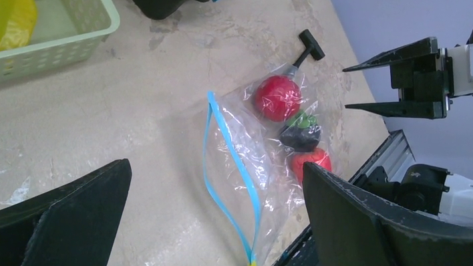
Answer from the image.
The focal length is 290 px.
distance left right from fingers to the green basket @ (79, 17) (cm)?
left: 16.5
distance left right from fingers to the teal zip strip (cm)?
left: 1.3
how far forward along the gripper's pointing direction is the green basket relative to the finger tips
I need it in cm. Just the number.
22.4
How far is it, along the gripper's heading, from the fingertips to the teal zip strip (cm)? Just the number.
16.4
